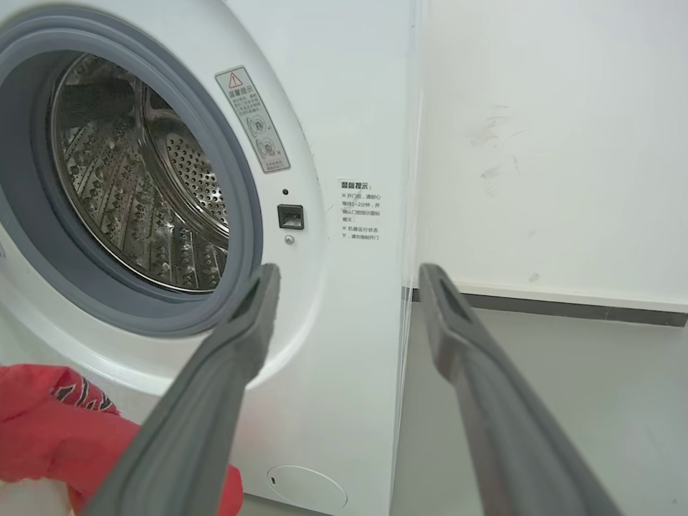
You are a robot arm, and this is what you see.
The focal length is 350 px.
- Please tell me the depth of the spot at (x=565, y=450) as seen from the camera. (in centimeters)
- It's 5.9 centimeters away.
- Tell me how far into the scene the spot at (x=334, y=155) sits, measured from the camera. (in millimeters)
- Approximately 254 millimeters.
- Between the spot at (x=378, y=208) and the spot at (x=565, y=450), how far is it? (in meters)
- That's roughly 0.219 meters.
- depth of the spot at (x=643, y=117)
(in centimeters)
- Close to 68.0 centimeters.
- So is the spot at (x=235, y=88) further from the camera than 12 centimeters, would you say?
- yes
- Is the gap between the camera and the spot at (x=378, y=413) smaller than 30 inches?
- yes
